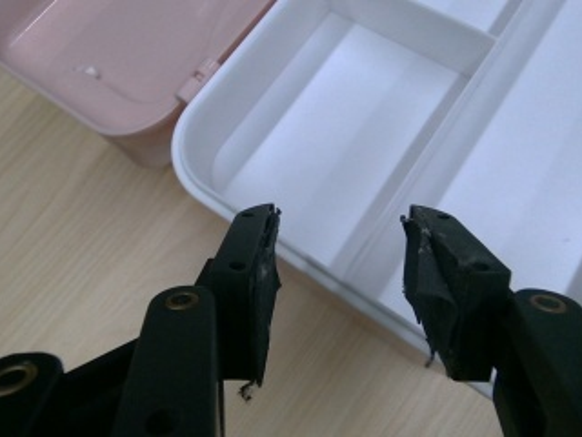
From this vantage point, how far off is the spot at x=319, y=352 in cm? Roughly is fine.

approx. 24cm

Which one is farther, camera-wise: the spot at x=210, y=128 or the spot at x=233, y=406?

the spot at x=233, y=406

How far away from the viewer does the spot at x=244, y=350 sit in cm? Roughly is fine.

approx. 8cm

